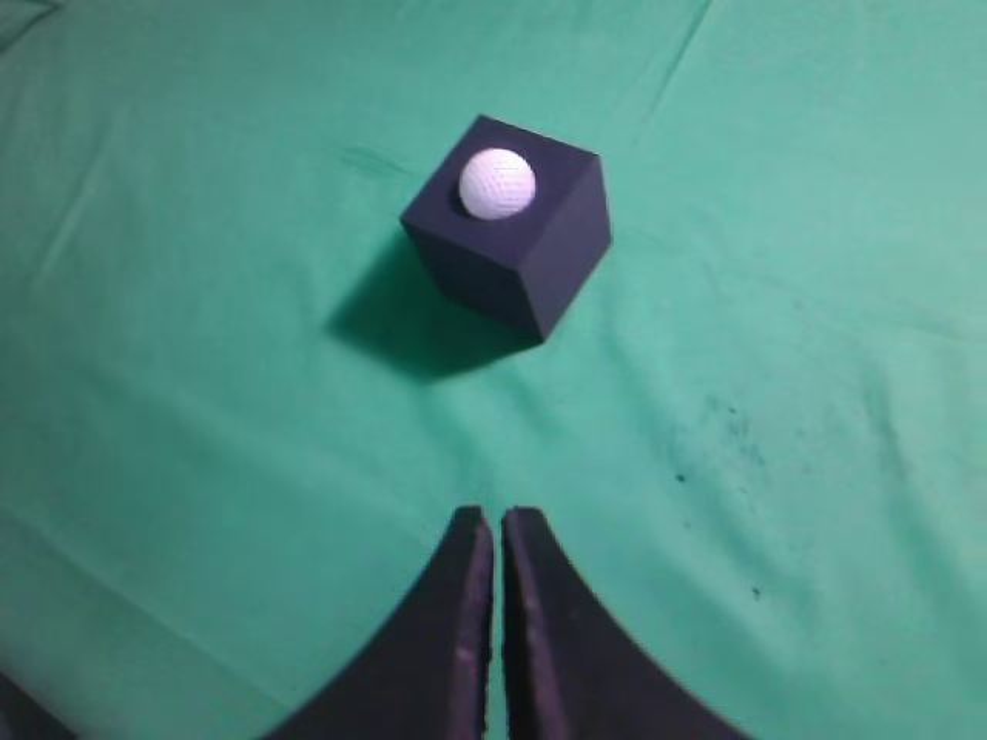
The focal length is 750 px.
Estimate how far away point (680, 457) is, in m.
0.401
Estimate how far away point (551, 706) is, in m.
0.067
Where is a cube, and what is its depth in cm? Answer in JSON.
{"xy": [509, 247], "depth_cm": 38.5}
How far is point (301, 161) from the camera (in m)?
0.574
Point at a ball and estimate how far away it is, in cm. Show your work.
Position in the image: (497, 184)
Opposite edges: (458, 184), (535, 184)
Apparent size = 535 - 458 = 77 px
Real size ≈ 4.0 cm
Depth = focal length × real size / apparent size = 750 × 4.0 / 77 = 39.0 cm
